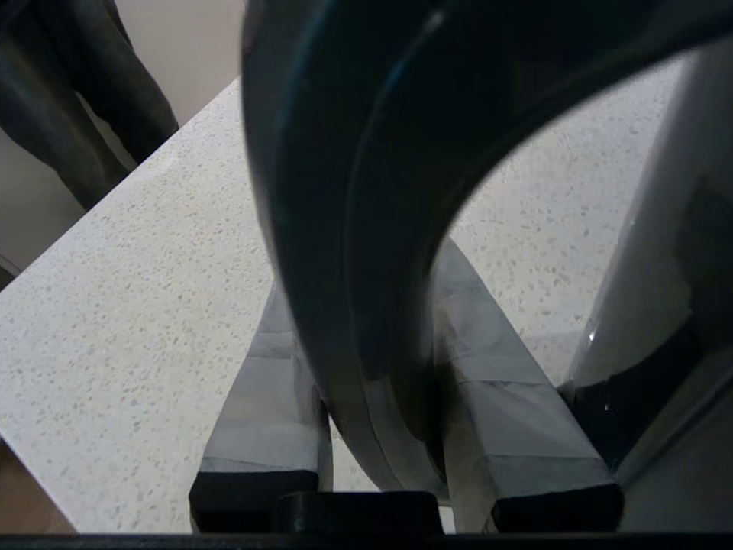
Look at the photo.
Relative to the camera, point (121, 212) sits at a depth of 38.2 centimetres.
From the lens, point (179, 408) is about 26.8 centimetres away.
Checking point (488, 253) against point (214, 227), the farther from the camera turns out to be point (214, 227).
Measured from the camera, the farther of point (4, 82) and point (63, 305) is point (4, 82).
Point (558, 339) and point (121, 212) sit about 32.7 centimetres from each other.
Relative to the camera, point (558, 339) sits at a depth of 24.6 centimetres.
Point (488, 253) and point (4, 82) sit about 94.6 centimetres from each other.
